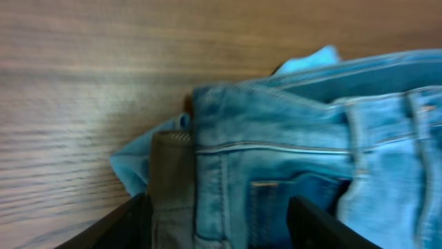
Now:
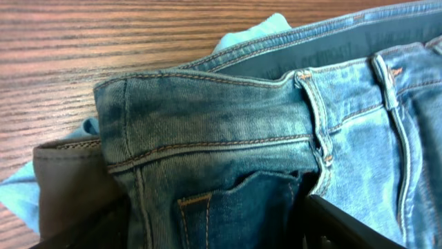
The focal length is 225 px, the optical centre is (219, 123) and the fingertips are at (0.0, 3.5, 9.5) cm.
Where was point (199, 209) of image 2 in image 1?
[266, 193]
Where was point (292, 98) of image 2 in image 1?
[338, 119]
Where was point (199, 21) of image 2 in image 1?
[265, 47]
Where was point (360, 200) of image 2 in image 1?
[385, 213]
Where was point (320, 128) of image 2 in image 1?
[357, 147]
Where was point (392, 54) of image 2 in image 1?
[426, 93]
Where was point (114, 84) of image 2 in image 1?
[214, 90]
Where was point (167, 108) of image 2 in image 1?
[250, 113]
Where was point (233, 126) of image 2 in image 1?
[294, 134]
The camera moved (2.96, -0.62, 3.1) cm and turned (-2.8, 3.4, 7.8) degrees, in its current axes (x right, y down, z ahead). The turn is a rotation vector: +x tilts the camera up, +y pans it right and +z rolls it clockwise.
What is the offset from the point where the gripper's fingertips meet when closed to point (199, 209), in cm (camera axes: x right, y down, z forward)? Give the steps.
Match in image 1: (266, 193)
Lens distortion: small
Corrected for the turn = (266, 193) rotated by (2.8, -3.4, -7.8) degrees = (260, 174)
Shift in x = 260 - 199 = 61 px
Pixels from centre = 260 - 219 = 41 px
Depth = (focal length * move right - pixels from centre * move ahead) / shift = (225 * 2.96 - 41 * 3.1) / 61 = (666 - 127.1) / 61 = 538.9 / 61 = 8.8 cm
Right of the camera = (x - centre x) * depth / focal length = (199 - 219) * 8.8 / 225 = -0.8 cm
Down from the camera = (y - centre y) * depth / focal length = (209 - 123) * 8.8 / 225 = 3.4 cm
From the fingertips = (right, down, depth) - fingertips = (-0.8, 3.4, 8.8) - (0.0, 3.5, 9.5) = (-0.8, -0.1, -0.7) cm
If I closed now, would that point be between the fingertips? yes
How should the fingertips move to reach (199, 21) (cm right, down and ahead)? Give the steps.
Match in image 1: (265, 47)
Lens distortion: small
Corrected for the turn = (265, 47) rotated by (2.8, -3.4, -7.8) degrees = (240, 31)
Shift in x = 240 - 199 = 41 px
Pixels from centre = 240 - 219 = 21 px
Depth = (focal length * move right - pixels from centre * move ahead) / shift = (225 * 2.96 - 21 * 3.1) / 41 = (666 - 65.1) / 41 = 600.9 / 41 = 14.7 cm
Right of the camera = (x - centre x) * depth / focal length = (199 - 219) * 14.7 / 225 = -1.3 cm
Down from the camera = (y - centre y) * depth / focal length = (21 - 123) * 14.7 / 225 = -6.7 cm
From the fingertips = (right, down, depth) - fingertips = (-1.3, -6.7, 14.7) - (0.0, 3.5, 9.5) = (-1.3, -10.2, 5.2) cm
If I closed now, would that point be between the fingertips? no
